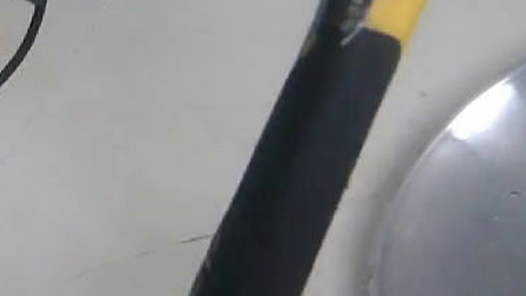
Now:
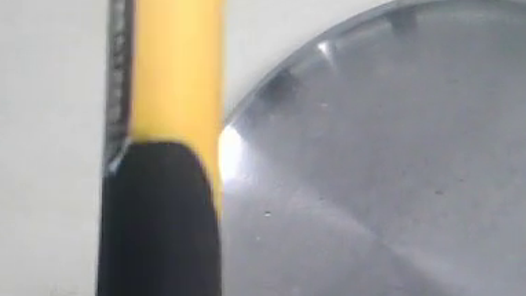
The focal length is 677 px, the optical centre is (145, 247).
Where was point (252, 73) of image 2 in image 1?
[522, 41]
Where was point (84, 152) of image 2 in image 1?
hidden
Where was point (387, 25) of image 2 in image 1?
out of view
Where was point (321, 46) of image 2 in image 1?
out of view
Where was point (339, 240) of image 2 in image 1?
out of view
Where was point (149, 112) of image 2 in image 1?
moved
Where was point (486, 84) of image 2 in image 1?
out of view
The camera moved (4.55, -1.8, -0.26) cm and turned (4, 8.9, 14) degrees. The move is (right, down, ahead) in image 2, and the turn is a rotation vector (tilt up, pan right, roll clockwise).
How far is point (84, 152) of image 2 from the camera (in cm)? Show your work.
In image 1: hidden, so can't triangulate
Depth ~ 44.8 cm
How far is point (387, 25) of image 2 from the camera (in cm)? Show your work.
In image 1: out of view, so can't triangulate
Depth ~ 31.0 cm
